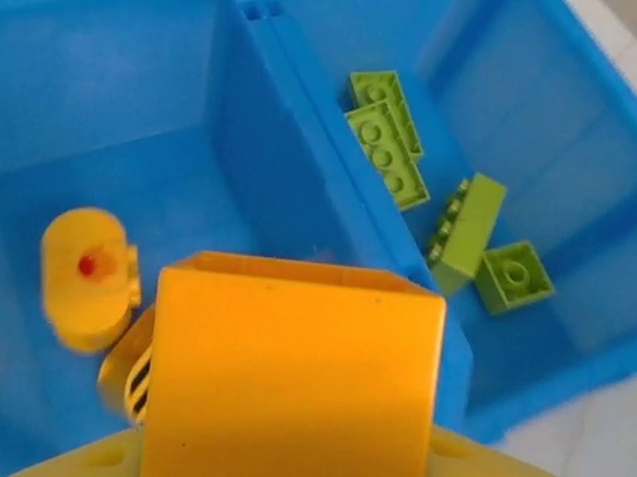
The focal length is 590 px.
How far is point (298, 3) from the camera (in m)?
0.30
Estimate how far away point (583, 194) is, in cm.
30.2
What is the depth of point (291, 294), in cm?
6.4
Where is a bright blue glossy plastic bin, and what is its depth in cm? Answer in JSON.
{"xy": [167, 95], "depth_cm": 31.6}
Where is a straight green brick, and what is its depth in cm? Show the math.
Pixel: (466, 227)
Opposite edges: (439, 225), (487, 243)
Size in pixels = sqrt((487 - 439)^2 + (243 - 225)^2) = 51 px
Actual size ≈ 2.7 cm
Distance from the camera = focal length * actual size / size in pixels = 590 * 2.7 / 51 = 31.2 cm
